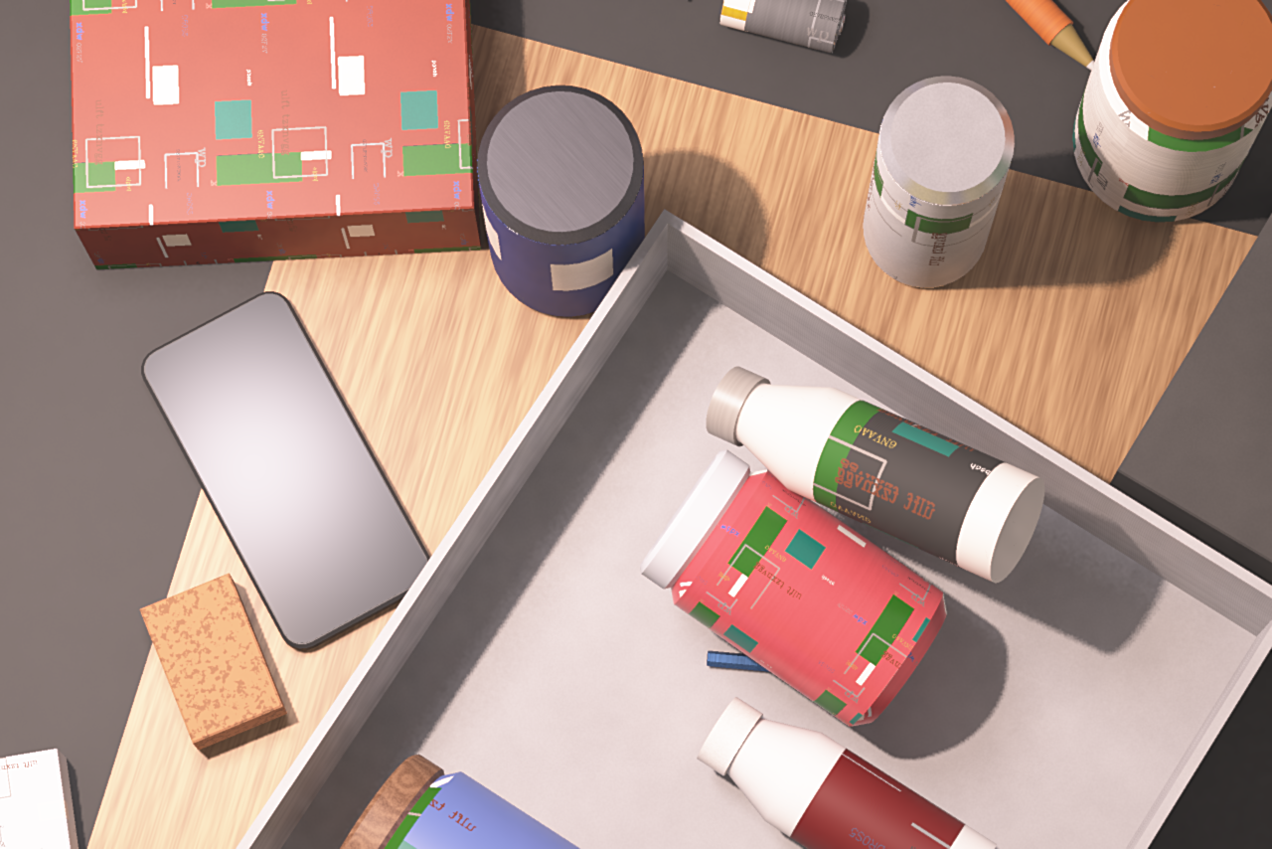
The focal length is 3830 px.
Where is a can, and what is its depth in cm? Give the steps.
Position in the image: (561, 197)
Edges: (484, 210), (643, 191)
Span in the image = sqrt((643 - 484)^2 + (210 - 191)^2) = 160 px
Actual span ≈ 6.3 cm
Distance = focal length * actual span / span in the image = 3830 * 6.3 / 160 = 150.8 cm
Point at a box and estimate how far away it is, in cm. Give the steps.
Position in the image: (213, 661)
Edges: (185, 591), (241, 731)
Span in the image = sqrt((241 - 185)^2 + (731 - 591)^2) = 151 px
Actual span ≈ 6.3 cm
Distance = focal length * actual span / span in the image = 3830 * 6.3 / 151 = 159.8 cm
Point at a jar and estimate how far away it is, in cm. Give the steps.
Position in the image: (796, 590)
Edges: (679, 508), (912, 670)
Span in the image = sqrt((912 - 679)^2 + (670 - 508)^2) = 284 px
Actual span ≈ 11.3 cm
Distance = focal length * actual span / span in the image = 3830 * 11.3 / 284 = 152.4 cm
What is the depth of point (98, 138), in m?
1.579
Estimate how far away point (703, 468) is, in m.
1.611
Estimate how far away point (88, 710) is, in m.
1.593
